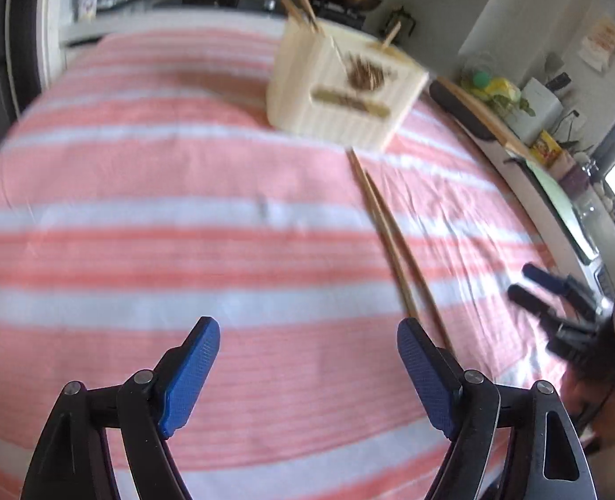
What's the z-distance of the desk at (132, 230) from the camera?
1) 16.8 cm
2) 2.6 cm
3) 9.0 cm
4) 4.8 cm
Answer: 1)
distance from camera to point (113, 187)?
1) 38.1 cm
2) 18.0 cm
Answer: 2)
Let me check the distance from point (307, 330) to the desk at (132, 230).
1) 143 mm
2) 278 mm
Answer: 1)
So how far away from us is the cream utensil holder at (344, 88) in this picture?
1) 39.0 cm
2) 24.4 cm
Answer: 2)
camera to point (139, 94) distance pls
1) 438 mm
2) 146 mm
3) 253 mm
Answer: 3)
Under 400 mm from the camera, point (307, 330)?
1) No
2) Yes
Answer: 2)
